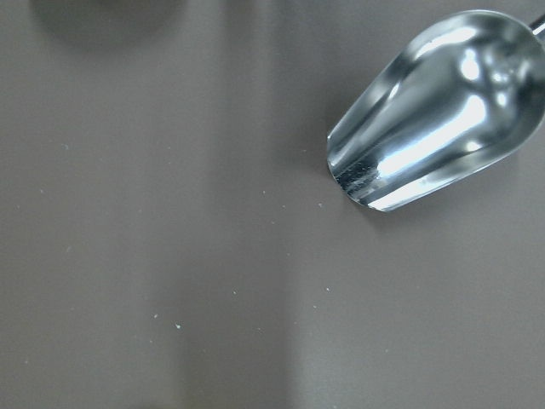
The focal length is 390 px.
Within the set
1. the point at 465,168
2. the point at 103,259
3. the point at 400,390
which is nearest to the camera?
the point at 465,168

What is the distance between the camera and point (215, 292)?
0.302m

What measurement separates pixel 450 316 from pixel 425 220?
0.234 ft

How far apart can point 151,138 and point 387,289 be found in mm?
214

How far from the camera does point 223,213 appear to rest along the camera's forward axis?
11.91 inches

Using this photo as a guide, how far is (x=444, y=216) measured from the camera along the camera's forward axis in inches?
11.26

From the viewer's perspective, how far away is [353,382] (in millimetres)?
290

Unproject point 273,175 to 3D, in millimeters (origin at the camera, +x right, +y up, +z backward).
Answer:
(0, 21, -299)

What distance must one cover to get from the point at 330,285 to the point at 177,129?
168 millimetres

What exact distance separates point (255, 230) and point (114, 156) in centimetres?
12.7

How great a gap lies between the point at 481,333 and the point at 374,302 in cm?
7.8

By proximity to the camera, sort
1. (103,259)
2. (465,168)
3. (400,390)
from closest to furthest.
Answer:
(465,168)
(400,390)
(103,259)

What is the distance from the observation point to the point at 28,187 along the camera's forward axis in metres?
0.319

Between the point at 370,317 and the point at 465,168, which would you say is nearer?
the point at 465,168

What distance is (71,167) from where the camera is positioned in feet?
1.036

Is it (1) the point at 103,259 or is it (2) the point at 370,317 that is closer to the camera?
(2) the point at 370,317

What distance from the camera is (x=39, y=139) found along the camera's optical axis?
319mm

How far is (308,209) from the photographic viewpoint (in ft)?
0.972

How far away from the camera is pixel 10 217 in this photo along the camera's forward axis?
1.051ft

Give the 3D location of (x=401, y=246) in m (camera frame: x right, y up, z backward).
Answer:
(0.094, -0.032, -0.289)

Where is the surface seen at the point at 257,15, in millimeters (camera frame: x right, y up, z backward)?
(-12, 144, -303)

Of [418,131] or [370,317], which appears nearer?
[418,131]

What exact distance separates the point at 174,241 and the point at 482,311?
233 millimetres
